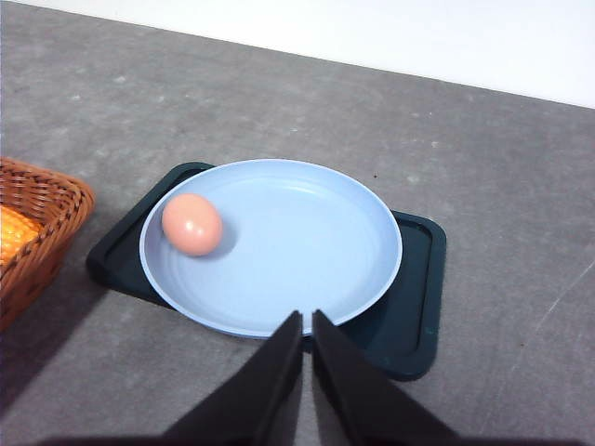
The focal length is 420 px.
the surface at 165,268 distance to camera:
306 mm
nearer the camera, the surface at 276,104 or the surface at 218,339:
the surface at 218,339
estimated depth of the surface at 412,252:
356 mm
the surface at 478,218 compared to the surface at 571,21, nearer:
the surface at 478,218
measured distance the surface at 571,21 to the surface at 165,268:
588 mm
